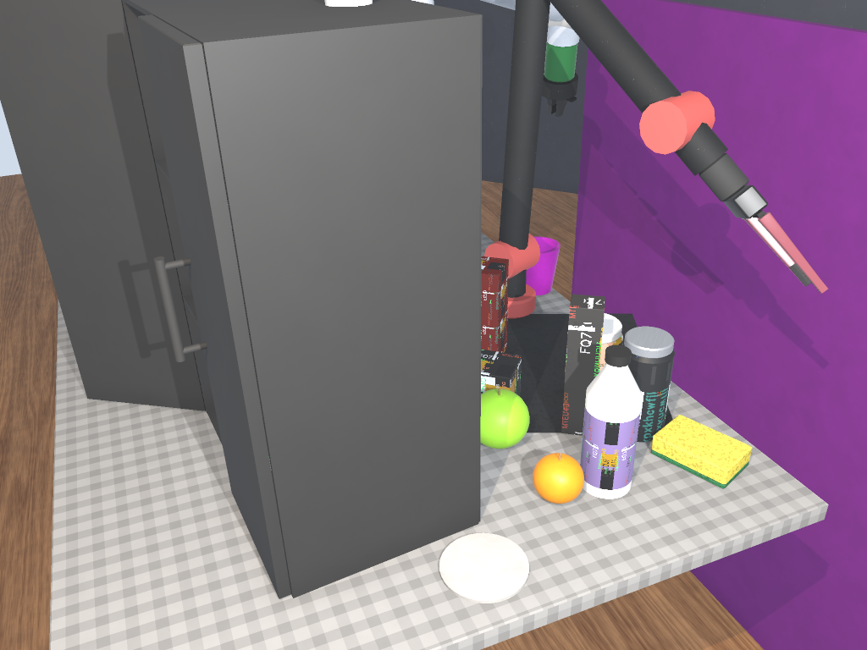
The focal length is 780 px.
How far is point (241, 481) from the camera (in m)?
0.888
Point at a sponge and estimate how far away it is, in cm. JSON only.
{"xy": [701, 450], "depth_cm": 101.3}
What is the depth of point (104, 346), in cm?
115.1
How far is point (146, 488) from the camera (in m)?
1.024
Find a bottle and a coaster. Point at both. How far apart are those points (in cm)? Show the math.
Bottle: at (610, 426), depth ≈ 93.0 cm
Coaster: at (483, 568), depth ≈ 88.2 cm
Gap across the image ≈ 21.9 cm
Depth gap = 93.0 - 88.2 = 4.8 cm
Distance = √(gap across the image² + depth gap²) = √(21.9² + 4.8²) = 22.4 cm
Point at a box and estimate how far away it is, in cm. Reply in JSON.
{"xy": [582, 357], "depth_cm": 103.6}
